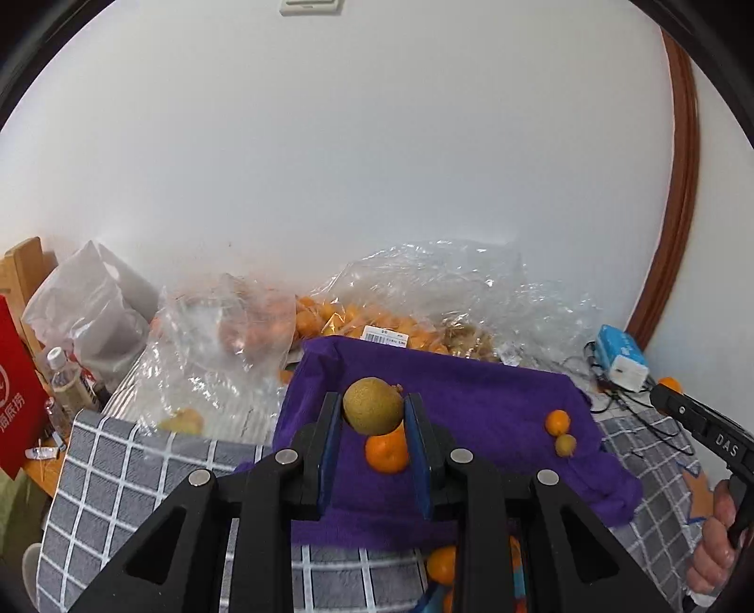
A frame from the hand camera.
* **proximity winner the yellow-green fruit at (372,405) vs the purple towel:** yellow-green fruit
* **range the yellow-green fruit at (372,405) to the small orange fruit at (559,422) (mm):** 283
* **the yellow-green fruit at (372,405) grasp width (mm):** 24
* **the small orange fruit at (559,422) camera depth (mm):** 272
